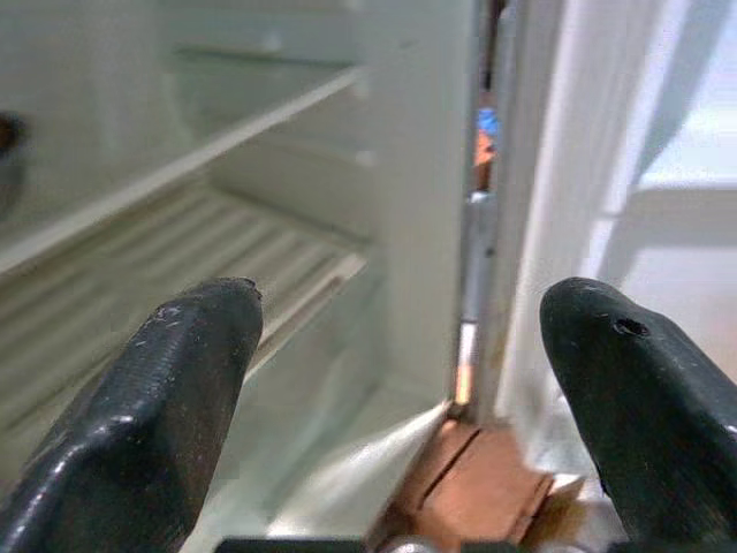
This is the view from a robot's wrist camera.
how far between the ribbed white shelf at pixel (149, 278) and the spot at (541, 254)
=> 35.6cm.
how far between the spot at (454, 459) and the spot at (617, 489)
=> 56.5cm.
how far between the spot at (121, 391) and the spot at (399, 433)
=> 55.1cm.
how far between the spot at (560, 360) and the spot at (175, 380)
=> 7.3cm.
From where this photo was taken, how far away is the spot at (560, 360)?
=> 9.7cm.
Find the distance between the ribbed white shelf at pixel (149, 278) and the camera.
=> 44.5cm.
